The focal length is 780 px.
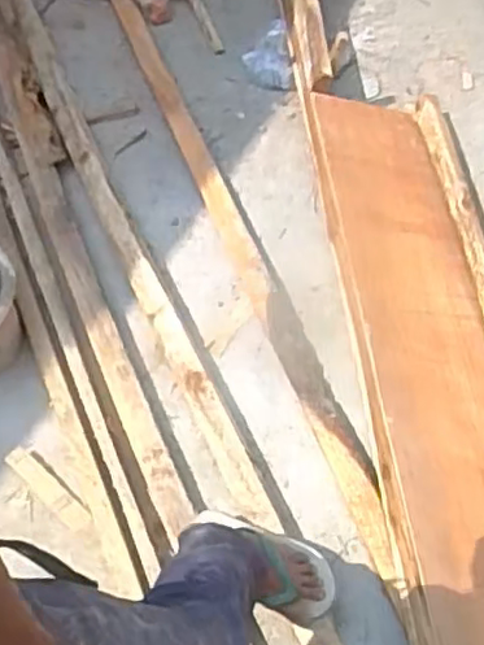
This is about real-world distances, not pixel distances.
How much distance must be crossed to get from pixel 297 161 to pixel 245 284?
0.368 m

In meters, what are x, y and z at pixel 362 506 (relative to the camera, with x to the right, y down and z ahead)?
(0.220, 0.337, 1.381)

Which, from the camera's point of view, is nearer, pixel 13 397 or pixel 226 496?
pixel 226 496

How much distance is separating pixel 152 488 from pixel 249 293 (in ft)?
1.628

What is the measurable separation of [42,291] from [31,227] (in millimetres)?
249

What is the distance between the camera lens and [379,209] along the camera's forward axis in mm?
1649

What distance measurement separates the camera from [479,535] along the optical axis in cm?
123.3

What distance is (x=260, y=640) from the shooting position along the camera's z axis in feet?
4.178

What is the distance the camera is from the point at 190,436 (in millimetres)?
1519

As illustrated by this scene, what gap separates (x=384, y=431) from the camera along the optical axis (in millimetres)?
1321

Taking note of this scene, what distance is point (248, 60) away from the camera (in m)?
2.096

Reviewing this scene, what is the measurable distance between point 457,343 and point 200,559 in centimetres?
73.8

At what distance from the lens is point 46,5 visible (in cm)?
245.0

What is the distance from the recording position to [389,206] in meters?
1.656

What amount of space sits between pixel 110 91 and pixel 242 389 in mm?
1004

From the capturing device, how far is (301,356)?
1558 mm

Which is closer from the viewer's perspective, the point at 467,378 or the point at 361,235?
the point at 467,378

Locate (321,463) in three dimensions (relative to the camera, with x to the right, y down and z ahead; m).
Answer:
(0.150, 0.268, 1.449)

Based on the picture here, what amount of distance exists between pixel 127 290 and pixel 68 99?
0.593 m

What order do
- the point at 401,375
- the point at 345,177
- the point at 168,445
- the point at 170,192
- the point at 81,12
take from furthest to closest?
1. the point at 81,12
2. the point at 170,192
3. the point at 345,177
4. the point at 168,445
5. the point at 401,375

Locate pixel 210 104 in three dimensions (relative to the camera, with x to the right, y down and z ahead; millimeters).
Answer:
(-76, -568, 2160)

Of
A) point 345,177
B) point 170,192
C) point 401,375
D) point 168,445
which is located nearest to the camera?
point 401,375

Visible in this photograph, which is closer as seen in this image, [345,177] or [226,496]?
[226,496]
